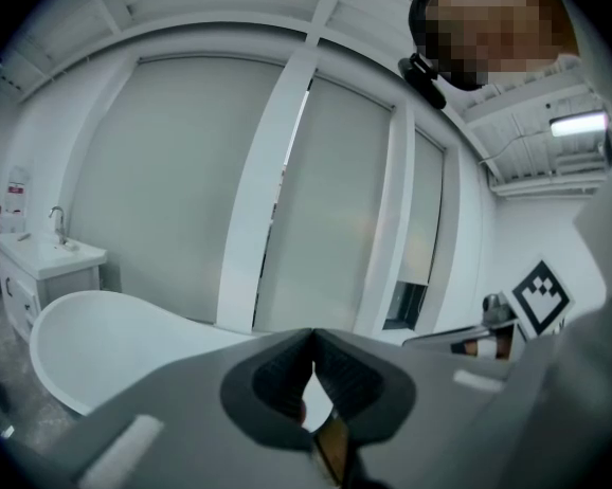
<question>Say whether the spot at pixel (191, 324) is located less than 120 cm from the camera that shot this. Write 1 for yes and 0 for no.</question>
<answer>1</answer>
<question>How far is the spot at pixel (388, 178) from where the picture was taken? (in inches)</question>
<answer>Roughly 47.6 in</answer>
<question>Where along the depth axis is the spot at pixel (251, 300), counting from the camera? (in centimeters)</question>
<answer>Roughly 84.1 cm</answer>
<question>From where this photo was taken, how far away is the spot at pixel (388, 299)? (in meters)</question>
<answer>Roughly 1.055 m</answer>
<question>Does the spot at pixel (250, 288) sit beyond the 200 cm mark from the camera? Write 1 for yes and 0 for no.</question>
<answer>0</answer>
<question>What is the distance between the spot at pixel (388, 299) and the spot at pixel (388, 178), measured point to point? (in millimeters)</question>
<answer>Roughly 976 mm</answer>
